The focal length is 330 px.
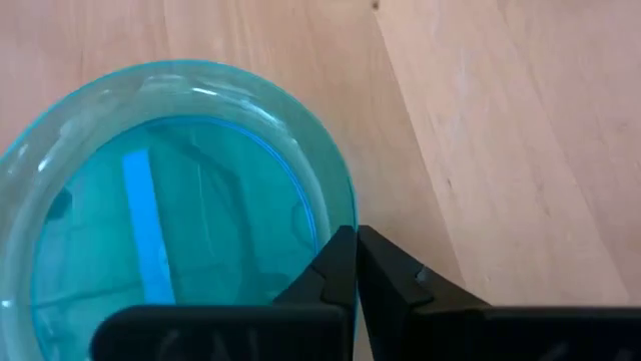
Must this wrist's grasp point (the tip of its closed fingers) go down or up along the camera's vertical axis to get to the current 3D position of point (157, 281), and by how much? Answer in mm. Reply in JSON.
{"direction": "down", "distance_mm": 19}

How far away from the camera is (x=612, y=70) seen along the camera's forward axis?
0.116 metres

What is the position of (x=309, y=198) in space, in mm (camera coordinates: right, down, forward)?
(-4, 5, 124)

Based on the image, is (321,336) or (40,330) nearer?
(321,336)

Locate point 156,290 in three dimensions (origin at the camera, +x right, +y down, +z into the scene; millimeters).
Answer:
(-63, 41, 124)

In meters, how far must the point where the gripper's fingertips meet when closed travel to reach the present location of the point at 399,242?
0.018

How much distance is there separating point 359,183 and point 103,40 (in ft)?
0.465

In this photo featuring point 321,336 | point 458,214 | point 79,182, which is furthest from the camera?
point 79,182

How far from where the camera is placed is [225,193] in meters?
0.128

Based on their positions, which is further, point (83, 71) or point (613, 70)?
point (83, 71)

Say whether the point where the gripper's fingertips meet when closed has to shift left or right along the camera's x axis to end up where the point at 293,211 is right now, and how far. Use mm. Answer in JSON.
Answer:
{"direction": "left", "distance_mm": 21}

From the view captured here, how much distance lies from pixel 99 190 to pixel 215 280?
0.064 m

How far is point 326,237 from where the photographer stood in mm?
120

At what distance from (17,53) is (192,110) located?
10.8 cm

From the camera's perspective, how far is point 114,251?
129mm

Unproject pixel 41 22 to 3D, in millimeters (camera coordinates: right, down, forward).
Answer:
(-142, -82, 164)

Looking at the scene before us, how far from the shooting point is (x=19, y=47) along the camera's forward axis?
163mm

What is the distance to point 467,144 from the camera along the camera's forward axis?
0.388 ft

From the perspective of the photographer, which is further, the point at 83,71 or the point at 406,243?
the point at 83,71

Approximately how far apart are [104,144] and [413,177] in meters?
0.128

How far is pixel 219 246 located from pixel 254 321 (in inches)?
3.76

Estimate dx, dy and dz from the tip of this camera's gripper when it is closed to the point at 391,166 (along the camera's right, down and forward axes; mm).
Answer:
(15, -25, 12)

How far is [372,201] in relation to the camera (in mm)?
119

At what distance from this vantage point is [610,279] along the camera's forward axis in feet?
0.335

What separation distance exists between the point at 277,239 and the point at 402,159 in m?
0.055

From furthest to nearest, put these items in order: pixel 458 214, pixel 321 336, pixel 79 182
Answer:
1. pixel 79 182
2. pixel 458 214
3. pixel 321 336

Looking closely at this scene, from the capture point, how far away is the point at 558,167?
0.112 metres
